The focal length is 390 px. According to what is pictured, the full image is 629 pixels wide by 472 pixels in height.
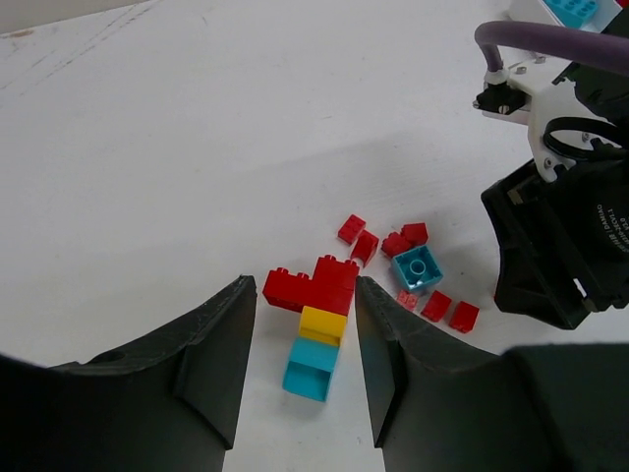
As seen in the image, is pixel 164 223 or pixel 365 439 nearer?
pixel 365 439

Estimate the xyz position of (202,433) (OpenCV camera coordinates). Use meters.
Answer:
(-0.026, 0.043, 0.086)

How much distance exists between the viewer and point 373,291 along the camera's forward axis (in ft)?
0.399

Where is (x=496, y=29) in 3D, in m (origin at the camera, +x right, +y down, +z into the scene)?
(0.071, -0.084, 0.151)

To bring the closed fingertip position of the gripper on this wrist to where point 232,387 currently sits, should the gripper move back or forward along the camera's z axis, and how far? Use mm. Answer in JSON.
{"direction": "back", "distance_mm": 36}

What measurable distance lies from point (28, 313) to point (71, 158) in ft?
0.549

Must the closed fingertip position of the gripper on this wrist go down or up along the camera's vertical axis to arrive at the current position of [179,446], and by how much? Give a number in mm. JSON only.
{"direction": "down", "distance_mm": 23}

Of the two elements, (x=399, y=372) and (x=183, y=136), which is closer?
(x=399, y=372)

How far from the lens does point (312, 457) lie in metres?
0.285

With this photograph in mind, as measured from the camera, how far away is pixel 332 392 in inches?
11.92

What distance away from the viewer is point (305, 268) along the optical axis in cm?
34.6

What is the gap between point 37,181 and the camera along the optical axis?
398mm

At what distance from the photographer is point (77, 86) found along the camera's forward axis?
0.452 meters

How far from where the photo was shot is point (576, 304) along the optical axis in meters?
0.232

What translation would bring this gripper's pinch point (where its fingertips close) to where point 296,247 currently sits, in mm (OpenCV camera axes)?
(-14, -11, 206)

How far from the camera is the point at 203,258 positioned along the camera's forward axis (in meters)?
0.355

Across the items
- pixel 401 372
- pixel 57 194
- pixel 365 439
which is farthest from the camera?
pixel 57 194

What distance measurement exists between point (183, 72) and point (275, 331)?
0.330 meters

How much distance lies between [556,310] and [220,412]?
217 mm

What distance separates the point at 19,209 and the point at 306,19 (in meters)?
0.393

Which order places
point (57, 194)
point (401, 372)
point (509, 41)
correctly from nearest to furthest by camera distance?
point (401, 372)
point (509, 41)
point (57, 194)

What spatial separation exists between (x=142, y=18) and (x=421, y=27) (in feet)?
1.179

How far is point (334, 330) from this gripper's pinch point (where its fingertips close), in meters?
0.126

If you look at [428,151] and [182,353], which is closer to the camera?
[182,353]

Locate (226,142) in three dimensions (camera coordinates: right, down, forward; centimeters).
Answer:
(-9.7, -10.6, 40.8)

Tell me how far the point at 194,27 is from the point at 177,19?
1.15 inches

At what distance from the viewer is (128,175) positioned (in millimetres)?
397
